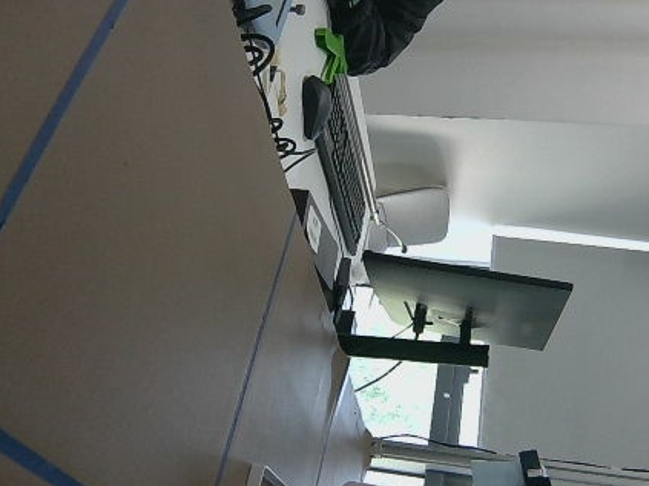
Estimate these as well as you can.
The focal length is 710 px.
| estimated depth of the surface at (502, 296) | 111.0 centimeters |
| estimated depth of the surface at (91, 308) | 44.8 centimeters |
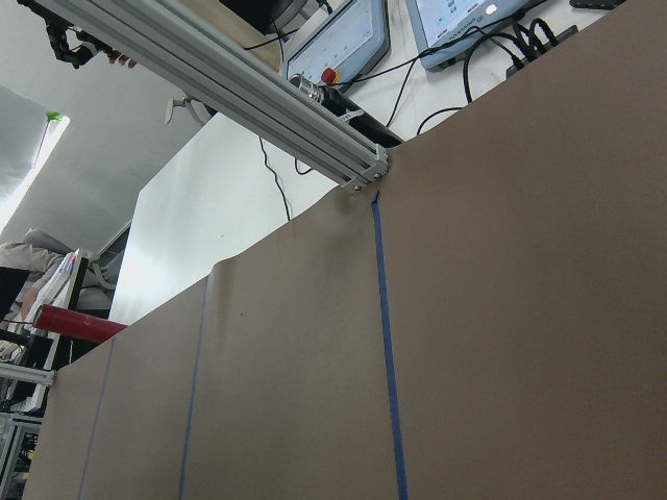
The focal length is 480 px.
| estimated depth of the surface at (613, 442) | 32.0 centimeters |
| estimated depth of the surface at (589, 251) | 37.7 centimeters |
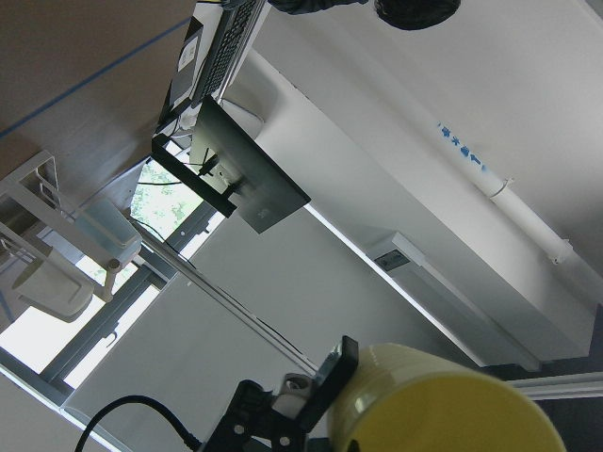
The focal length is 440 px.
| estimated depth of the surface at (363, 60) | 236.1 centimeters |
| estimated depth of the surface at (436, 254) | 262.9 centimeters |
